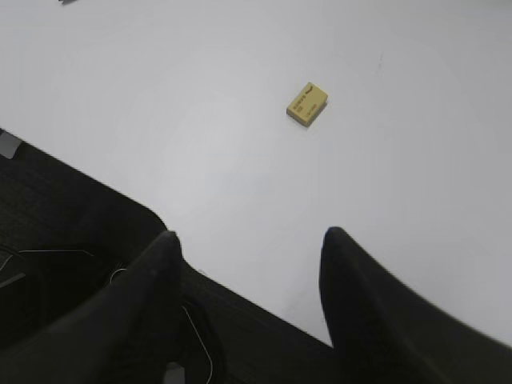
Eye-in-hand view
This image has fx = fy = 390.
Sideways move to line up with the eraser, please. Give it in centimeters.
Answer: Right by 5.0 cm
Tell me whether the jaws would still fall short of the eraser once pushed 39 cm along their axis.
Answer: No
